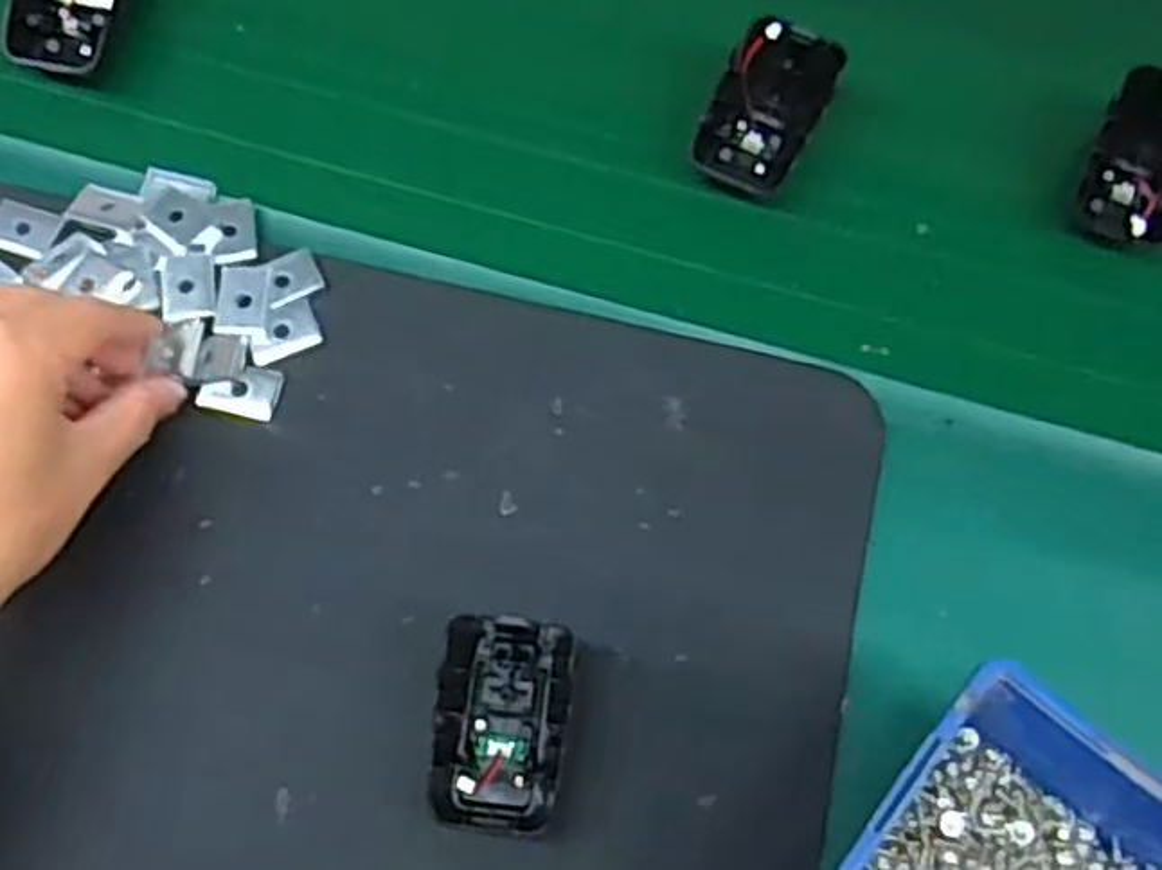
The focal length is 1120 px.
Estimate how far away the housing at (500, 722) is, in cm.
37.5
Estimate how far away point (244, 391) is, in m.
0.421
